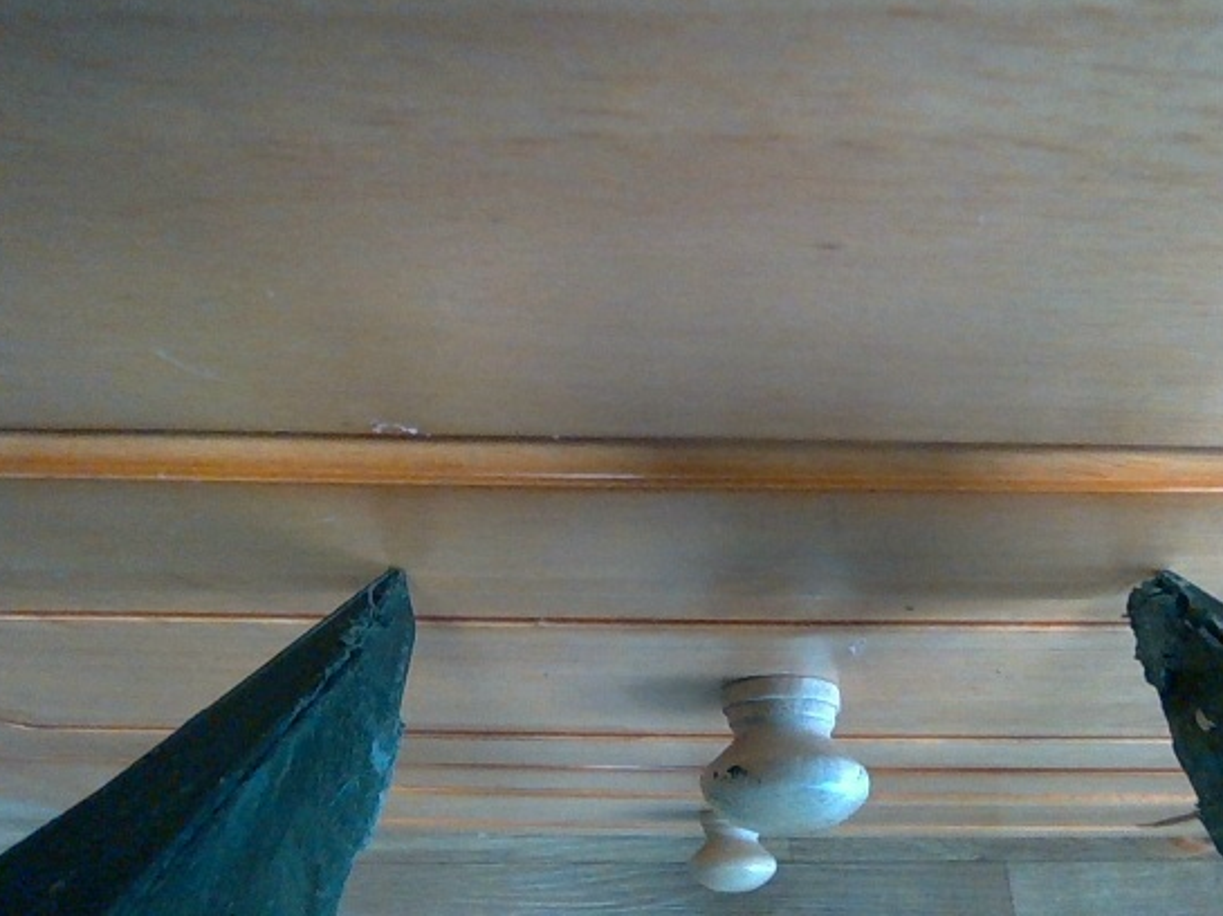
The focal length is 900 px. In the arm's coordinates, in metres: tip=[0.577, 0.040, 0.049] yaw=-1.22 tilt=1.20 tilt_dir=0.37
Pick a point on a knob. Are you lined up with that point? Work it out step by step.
Knob: at (784, 766)
Spot straight below the gripper: (757, 588)
Gap right in the image ≈ 0.005 m
Gap up in the image ≈ -0.008 m
Image right, in the arm's axes = (cos(yaw), sin(yaw)) = (cos(-1.22), sin(-1.22)) = (0.344, -0.939)
Image up, in the arm's axes = (-sin(yaw), cos(yaw)) = (0.939, 0.344)
Move = gap right * image right + gap up * image up = 0.005 * (0.344, -0.939) + (-0.008) * (0.939, 0.344) = (-0.006, -0.007) m
New position = tip + move = (0.577, 0.040) + (-0.006, -0.007) = (0.571, 0.033) m
Distance to move = sqrt((-0.006)^2 + (-0.007)^2) = 0.009 m
Lined up (within 0.02 m)? 0.009 < 0.02, so yes
